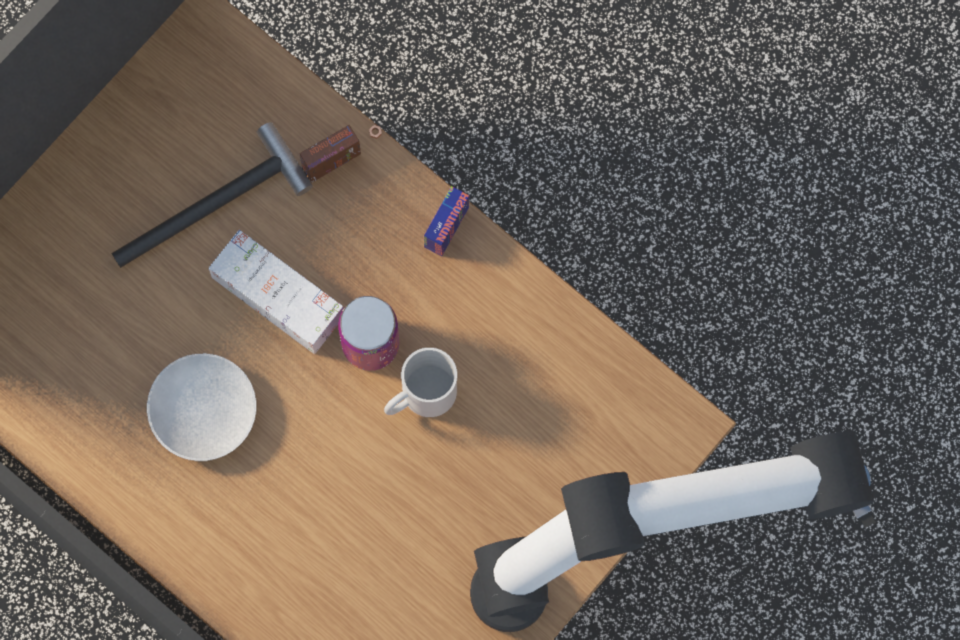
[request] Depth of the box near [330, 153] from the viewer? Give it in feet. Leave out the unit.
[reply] 13.2
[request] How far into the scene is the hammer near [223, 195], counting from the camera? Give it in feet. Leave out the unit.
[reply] 13.3
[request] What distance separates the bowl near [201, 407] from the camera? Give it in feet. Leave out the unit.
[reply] 13.1
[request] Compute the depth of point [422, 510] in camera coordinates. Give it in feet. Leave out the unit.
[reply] 13.0
